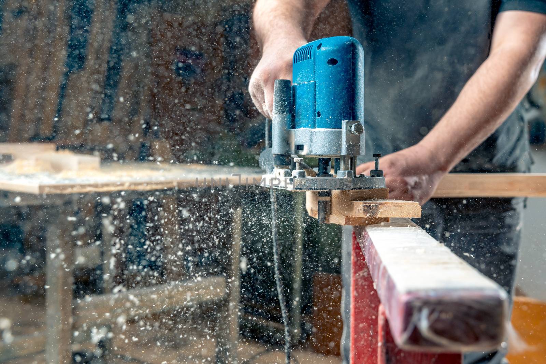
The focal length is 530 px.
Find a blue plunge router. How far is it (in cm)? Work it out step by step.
Location: (321, 120)
Endpoints: (320, 220), (328, 38)
Apparent span = √((328 − 320)² + (220 − 38)²) = 182 px
True span ≈ 27.1 cm
Distance = focal length × true span / apparent span = 530 × 27.1 / 182 = 78.9 cm
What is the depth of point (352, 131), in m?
0.766
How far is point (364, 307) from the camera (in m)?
0.731
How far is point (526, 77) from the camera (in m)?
1.104
